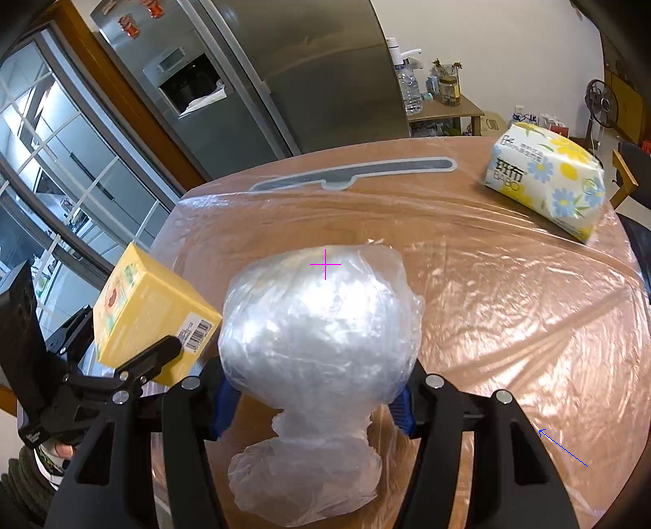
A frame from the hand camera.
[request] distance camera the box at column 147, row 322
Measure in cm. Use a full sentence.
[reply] The depth of the box at column 147, row 322 is 13.4 cm.
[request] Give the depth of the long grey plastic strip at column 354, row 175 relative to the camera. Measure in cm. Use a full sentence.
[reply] The long grey plastic strip at column 354, row 175 lies at roughly 27.0 cm from the camera.
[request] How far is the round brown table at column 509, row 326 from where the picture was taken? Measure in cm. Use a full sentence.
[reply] From where the picture was taken, the round brown table at column 509, row 326 is about 13.2 cm away.
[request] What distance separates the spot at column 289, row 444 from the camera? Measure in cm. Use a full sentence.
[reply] Relative to the camera, the spot at column 289, row 444 sits at a depth of 7.2 cm.
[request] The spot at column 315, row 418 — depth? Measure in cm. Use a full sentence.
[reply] From where the picture was taken, the spot at column 315, row 418 is about 7.4 cm away.
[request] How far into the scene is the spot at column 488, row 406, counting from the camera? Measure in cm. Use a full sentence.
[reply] The spot at column 488, row 406 sits 6.2 cm from the camera.
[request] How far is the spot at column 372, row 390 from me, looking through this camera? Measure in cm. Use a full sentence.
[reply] The camera sees the spot at column 372, row 390 at a depth of 7.2 cm.
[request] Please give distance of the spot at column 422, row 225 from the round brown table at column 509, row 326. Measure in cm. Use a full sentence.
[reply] The spot at column 422, row 225 and the round brown table at column 509, row 326 sit about 11.3 cm from each other.
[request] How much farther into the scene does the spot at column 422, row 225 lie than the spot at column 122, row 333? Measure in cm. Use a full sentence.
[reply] The camera's distance to the spot at column 422, row 225 is greater than its distance to the spot at column 122, row 333 by 7.9 cm.
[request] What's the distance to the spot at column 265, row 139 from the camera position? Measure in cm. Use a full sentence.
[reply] The distance from the camera to the spot at column 265, row 139 is 84.0 cm.
